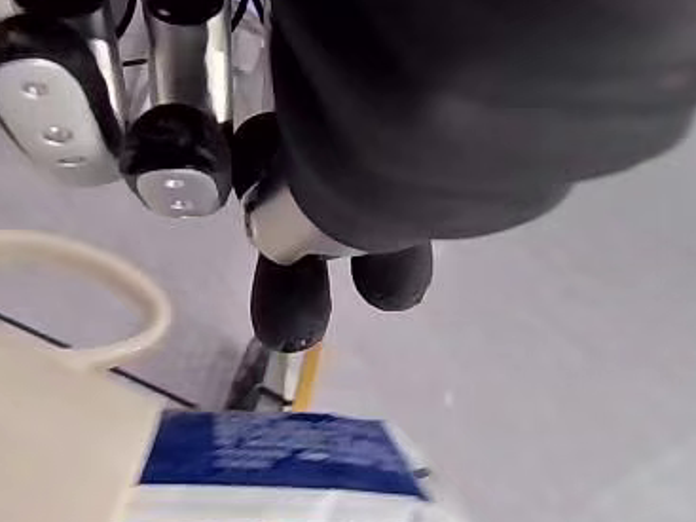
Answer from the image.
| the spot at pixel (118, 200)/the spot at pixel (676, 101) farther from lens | the spot at pixel (118, 200) |
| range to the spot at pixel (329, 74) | 0.073 metres |
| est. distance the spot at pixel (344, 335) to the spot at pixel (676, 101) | 0.630 metres |
